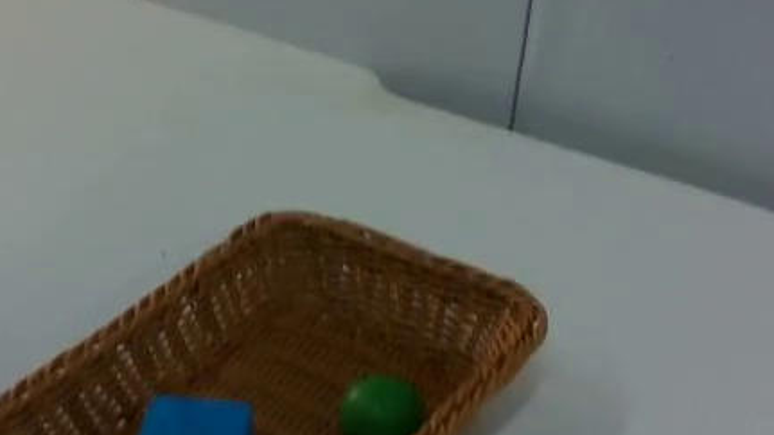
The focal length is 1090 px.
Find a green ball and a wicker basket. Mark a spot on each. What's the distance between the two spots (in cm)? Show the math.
Green ball: at (383, 410), depth ≈ 54.2 cm
Wicker basket: at (306, 302), depth ≈ 66.5 cm
Offset in the image plane ≈ 6.2 cm
Depth offset = 66.5 - 54.2 = 12.3 cm
Distance = √(offset in the image plane² + depth offset²) = √(6.2² + 12.3²) = 13.8 cm
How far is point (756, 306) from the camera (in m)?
0.682
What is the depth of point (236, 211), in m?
0.775
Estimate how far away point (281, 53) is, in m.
0.966
